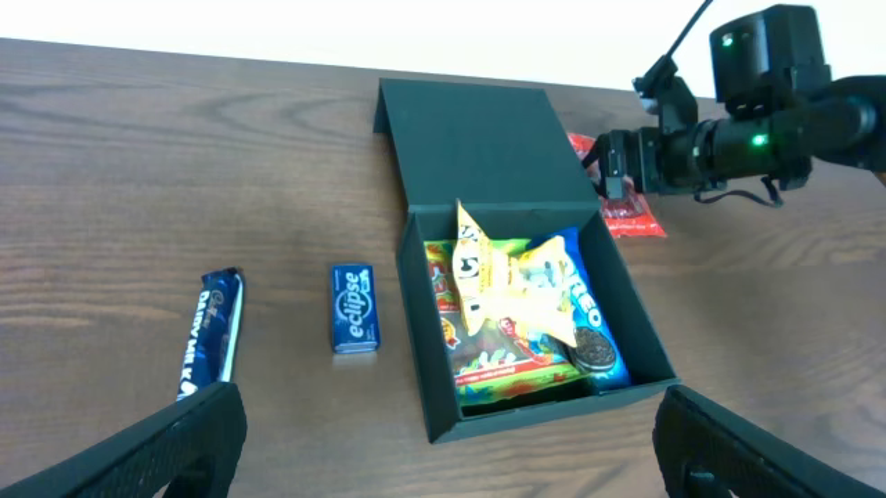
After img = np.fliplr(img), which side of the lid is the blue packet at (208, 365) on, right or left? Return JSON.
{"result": "right"}

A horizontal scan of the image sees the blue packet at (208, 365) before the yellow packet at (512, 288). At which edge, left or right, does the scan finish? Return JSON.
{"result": "right"}

